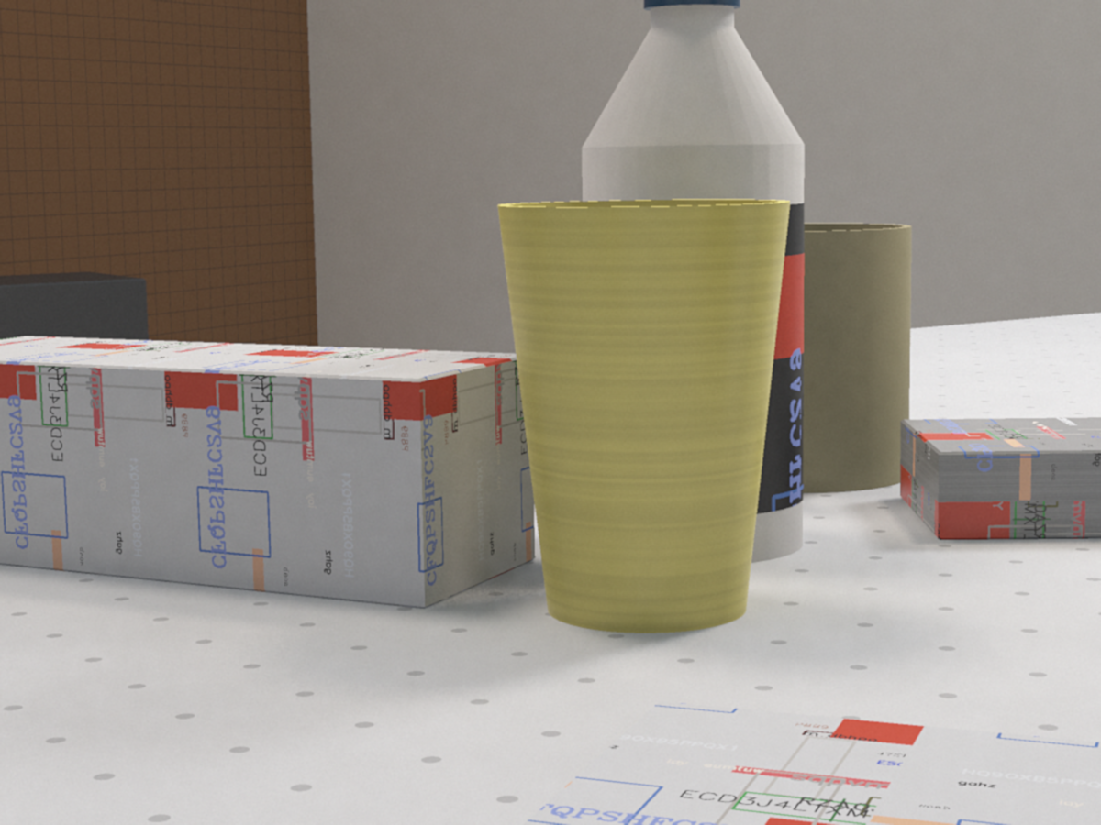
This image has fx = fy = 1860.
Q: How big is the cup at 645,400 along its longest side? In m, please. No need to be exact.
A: 0.11 m.
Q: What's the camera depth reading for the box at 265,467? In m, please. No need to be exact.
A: 0.54 m.
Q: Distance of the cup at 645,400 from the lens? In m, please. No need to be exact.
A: 0.47 m.
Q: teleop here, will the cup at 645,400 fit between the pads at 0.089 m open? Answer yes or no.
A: Yes.
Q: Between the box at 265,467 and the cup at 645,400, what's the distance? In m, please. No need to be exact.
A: 0.12 m.
